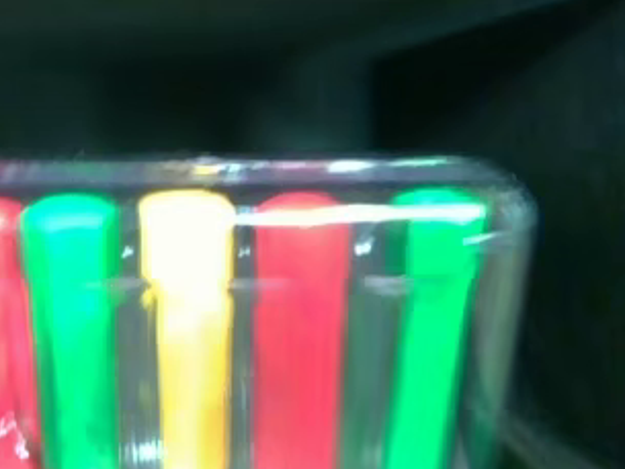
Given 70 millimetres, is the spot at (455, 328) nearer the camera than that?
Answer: no
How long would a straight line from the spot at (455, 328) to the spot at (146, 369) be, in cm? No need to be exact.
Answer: 4 centimetres
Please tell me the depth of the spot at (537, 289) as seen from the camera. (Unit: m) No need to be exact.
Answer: 0.11 metres
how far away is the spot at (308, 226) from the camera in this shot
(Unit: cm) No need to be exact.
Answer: 7 centimetres
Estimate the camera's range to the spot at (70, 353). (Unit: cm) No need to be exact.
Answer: 7 centimetres
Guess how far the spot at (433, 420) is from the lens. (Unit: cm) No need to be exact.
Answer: 9 centimetres
